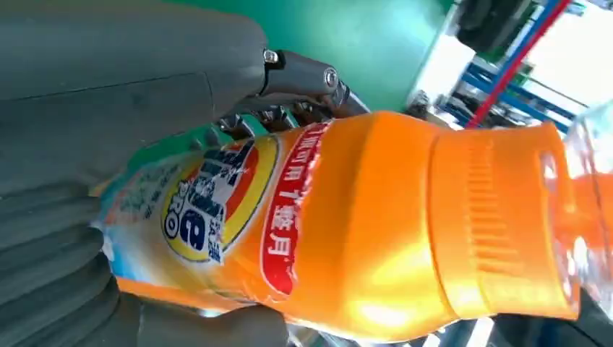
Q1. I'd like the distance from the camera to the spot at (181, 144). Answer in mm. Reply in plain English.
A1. In this image, the depth of the spot at (181, 144) is roughly 299 mm.

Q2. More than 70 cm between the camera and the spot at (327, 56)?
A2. No.

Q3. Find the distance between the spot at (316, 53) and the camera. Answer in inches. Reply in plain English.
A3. From where the picture was taken, the spot at (316, 53) is about 15.1 in away.

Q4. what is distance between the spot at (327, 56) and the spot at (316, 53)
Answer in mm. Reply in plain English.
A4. distance from the spot at (327, 56) to the spot at (316, 53) is roughly 27 mm

